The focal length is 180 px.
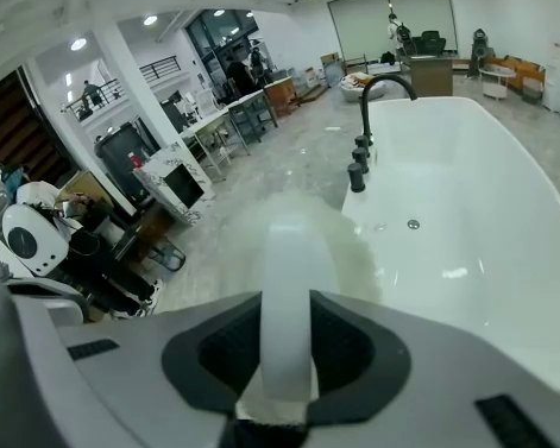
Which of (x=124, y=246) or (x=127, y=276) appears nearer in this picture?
(x=127, y=276)

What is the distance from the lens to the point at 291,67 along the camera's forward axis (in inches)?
177.30

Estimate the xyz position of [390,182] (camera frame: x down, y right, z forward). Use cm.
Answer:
(-26.4, 73.0, 104.5)

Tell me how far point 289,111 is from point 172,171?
3.133 meters

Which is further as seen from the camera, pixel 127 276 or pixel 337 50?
pixel 337 50

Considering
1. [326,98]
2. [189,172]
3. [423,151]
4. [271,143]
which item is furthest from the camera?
[326,98]

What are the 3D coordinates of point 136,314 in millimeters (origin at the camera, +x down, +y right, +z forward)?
(796, -1223, 1245)

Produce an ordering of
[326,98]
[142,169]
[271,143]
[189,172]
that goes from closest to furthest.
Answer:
[142,169] < [189,172] < [271,143] < [326,98]

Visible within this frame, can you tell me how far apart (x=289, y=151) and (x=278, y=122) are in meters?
1.611

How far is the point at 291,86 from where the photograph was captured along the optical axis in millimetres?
3473

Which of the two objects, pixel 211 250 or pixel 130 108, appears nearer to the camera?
pixel 211 250

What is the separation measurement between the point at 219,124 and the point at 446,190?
257.3 centimetres

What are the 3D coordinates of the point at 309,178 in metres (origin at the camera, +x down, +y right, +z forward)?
(-0.422, 0.279, 1.633)

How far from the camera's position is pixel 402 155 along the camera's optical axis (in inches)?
41.58

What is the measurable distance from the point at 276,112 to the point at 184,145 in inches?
99.09

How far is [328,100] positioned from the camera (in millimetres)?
3357

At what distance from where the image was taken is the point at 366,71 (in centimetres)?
360.4

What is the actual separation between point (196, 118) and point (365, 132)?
249.0cm

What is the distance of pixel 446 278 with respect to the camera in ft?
1.954

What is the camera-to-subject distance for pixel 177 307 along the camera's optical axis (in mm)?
1213

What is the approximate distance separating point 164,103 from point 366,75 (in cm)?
351.3

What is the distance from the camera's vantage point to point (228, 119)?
7.604 feet

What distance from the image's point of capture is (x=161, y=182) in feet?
5.001
